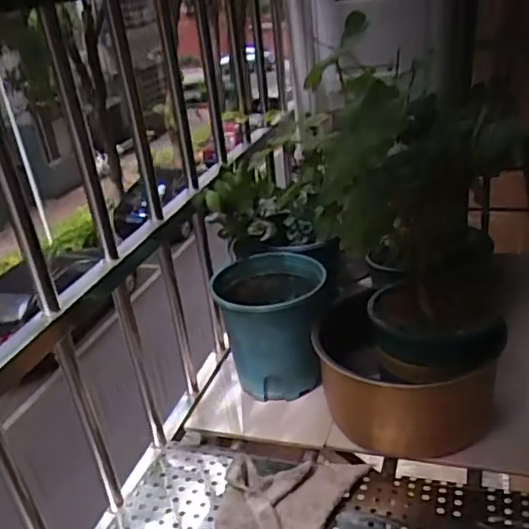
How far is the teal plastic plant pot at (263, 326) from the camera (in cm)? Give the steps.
Edge pixels: (266, 252), (266, 402)
Real size ≈ 21.9 cm
Apparent size = 402 - 252 = 150 px
Focal length ≈ 600 px
Distance = focal length * real size / apparent size = 600 * 21.9 / 150 = 87.6 cm
